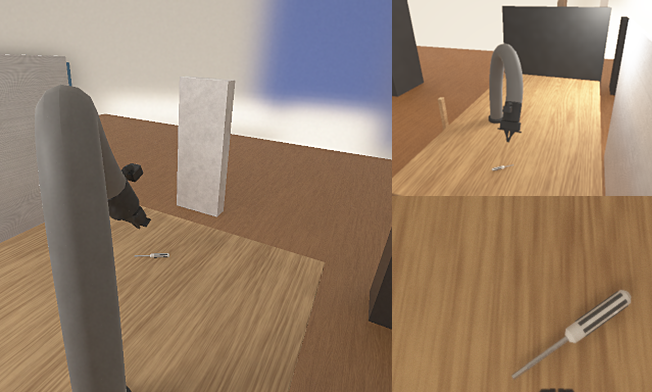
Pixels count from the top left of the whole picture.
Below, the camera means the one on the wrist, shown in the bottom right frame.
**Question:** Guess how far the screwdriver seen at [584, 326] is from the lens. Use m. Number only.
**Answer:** 0.221

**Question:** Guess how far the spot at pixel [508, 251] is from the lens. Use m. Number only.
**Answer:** 0.253

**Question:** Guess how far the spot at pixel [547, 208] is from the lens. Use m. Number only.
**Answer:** 0.260

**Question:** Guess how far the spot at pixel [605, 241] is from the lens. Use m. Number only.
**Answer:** 0.248

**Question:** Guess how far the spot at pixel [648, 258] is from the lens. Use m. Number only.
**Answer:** 0.241

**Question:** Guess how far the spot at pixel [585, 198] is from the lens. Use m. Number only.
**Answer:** 0.260

